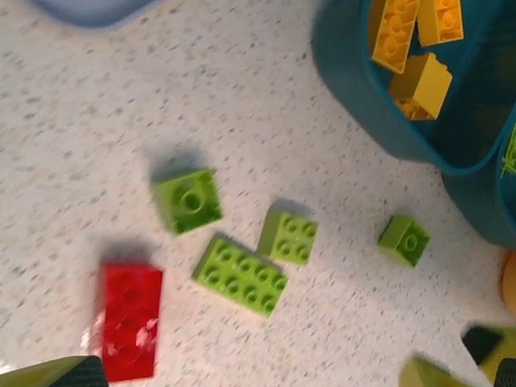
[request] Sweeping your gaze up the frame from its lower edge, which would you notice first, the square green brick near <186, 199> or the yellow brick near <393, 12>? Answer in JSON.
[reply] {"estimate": "the square green brick"}
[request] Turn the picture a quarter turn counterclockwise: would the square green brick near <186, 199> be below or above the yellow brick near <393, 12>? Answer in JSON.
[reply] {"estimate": "below"}
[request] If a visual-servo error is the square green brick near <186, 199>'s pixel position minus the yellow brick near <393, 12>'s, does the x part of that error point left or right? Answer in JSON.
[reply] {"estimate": "left"}
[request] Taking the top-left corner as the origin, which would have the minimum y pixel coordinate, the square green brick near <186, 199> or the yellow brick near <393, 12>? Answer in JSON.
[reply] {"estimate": "the yellow brick"}
